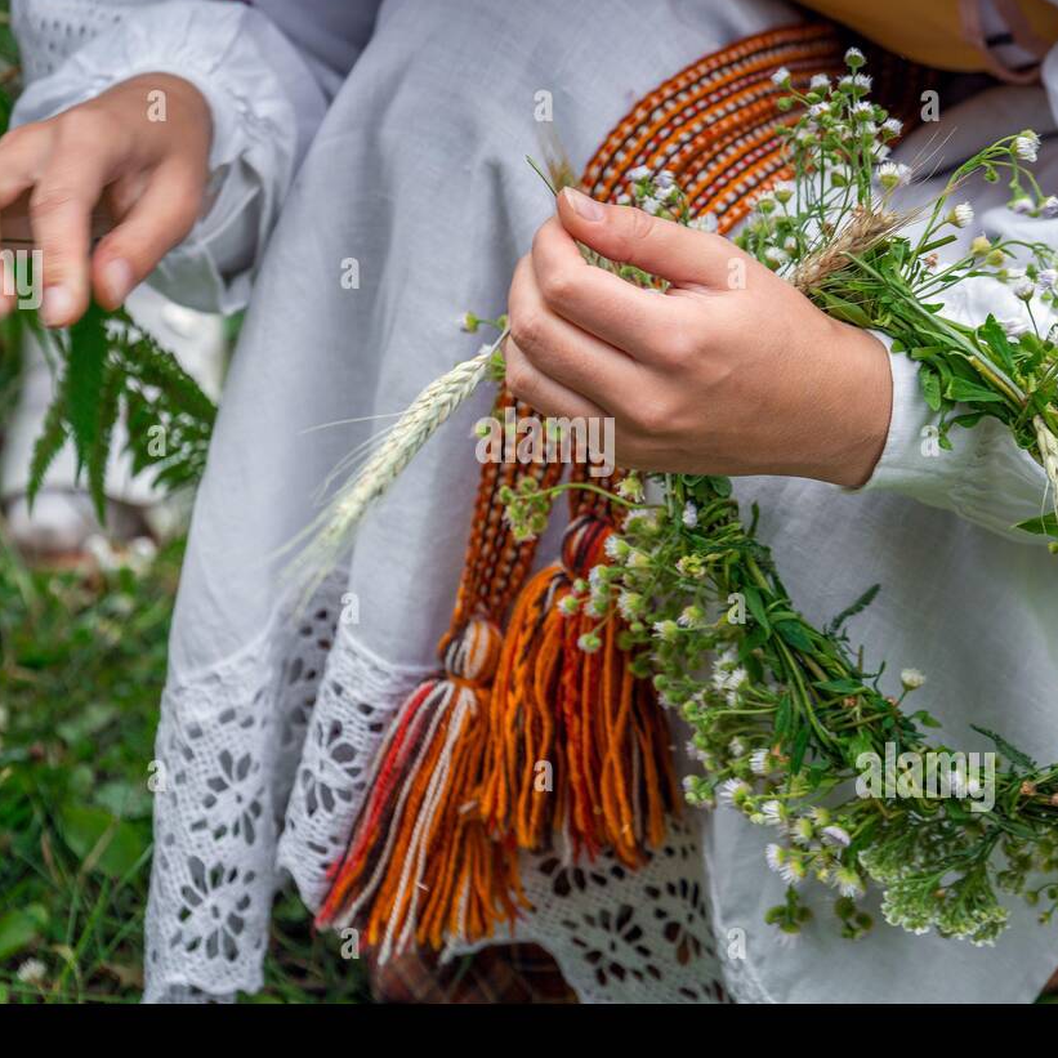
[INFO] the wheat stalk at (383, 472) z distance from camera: 84.6 centimeters
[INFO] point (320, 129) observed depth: 102.8 centimeters
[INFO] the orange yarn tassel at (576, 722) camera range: 97.0 centimeters
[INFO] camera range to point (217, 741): 102.4 centimeters
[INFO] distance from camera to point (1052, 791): 88.7 centimeters
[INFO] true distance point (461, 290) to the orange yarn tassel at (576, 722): 18.9 centimeters
